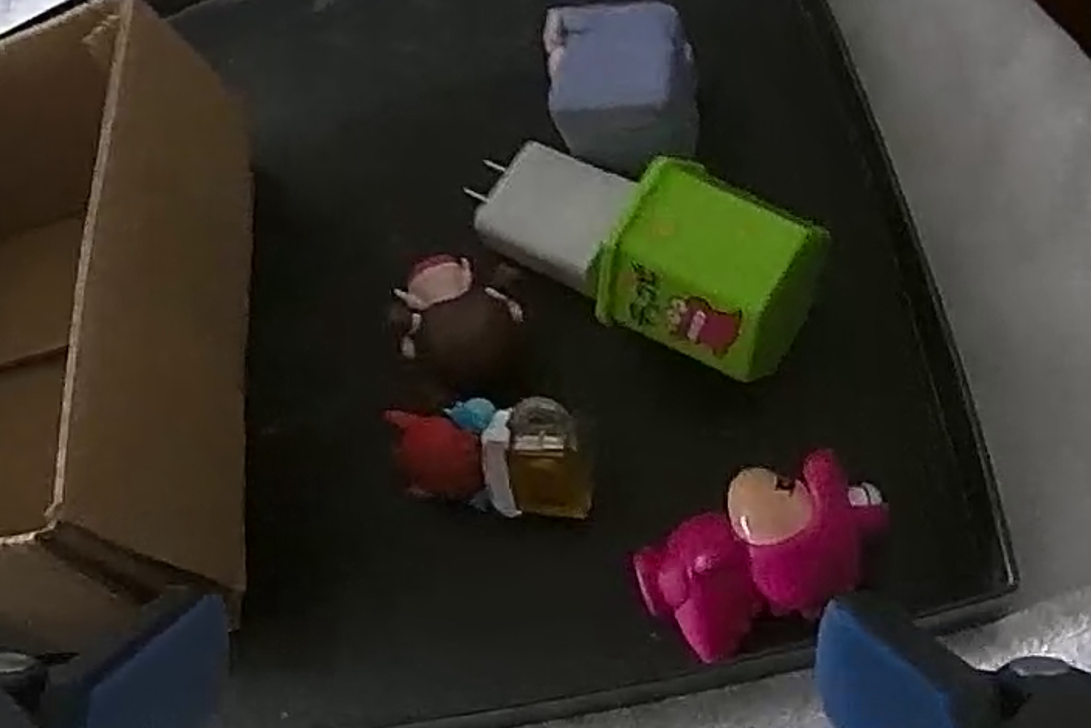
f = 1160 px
1. The small cardboard box @ (2, 385) would vanish from the frame earliest under a pan in which direction, left or right?
(A) left (B) right
B
2. Scanning this image left to right, as in English, would you reach the pink toy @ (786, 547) after or before the centre?
(A) after (B) before
A
3. The small cardboard box @ (2, 385) lands on which side, right or left, if the image is flipped side-to-side?
(A) right (B) left
A
